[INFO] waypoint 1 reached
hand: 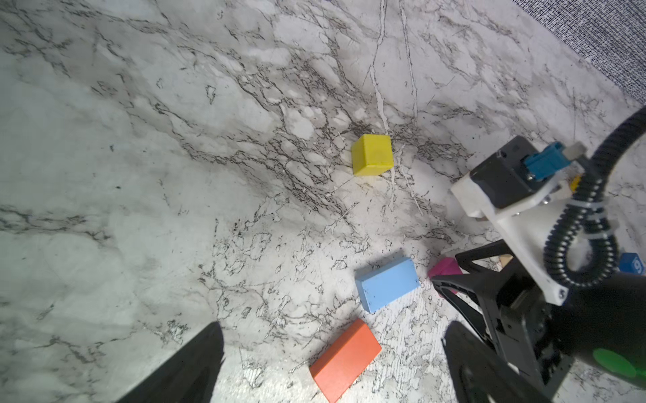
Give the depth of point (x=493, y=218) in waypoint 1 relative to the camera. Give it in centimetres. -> 15.1 cm.
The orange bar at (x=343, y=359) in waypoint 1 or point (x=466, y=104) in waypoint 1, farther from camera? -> Point (x=466, y=104) in waypoint 1.
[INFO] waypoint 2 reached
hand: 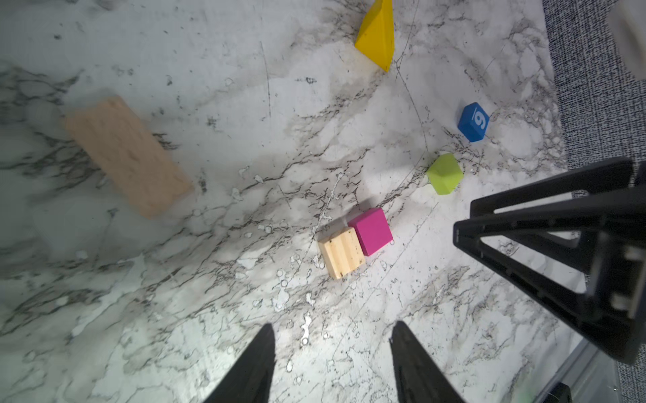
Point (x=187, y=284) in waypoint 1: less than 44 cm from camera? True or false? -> True.
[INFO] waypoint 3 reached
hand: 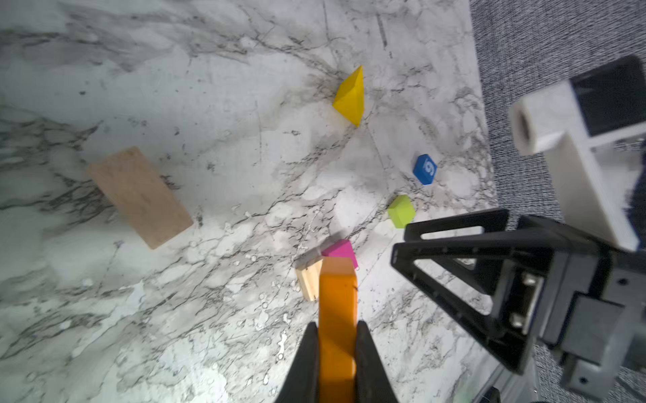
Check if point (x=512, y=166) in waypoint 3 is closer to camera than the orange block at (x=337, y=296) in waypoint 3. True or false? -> False.
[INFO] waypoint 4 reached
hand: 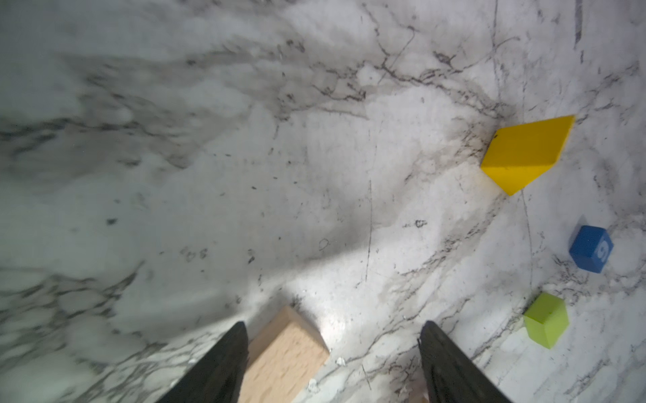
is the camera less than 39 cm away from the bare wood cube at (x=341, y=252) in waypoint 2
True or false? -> True.
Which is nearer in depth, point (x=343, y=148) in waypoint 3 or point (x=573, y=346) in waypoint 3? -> Point (x=573, y=346) in waypoint 3.
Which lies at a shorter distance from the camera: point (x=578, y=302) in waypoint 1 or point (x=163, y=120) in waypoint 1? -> Point (x=578, y=302) in waypoint 1.
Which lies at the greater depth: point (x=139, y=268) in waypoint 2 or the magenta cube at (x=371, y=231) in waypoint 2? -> The magenta cube at (x=371, y=231) in waypoint 2.
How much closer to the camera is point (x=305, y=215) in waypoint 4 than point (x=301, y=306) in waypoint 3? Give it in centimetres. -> 10.5 cm.
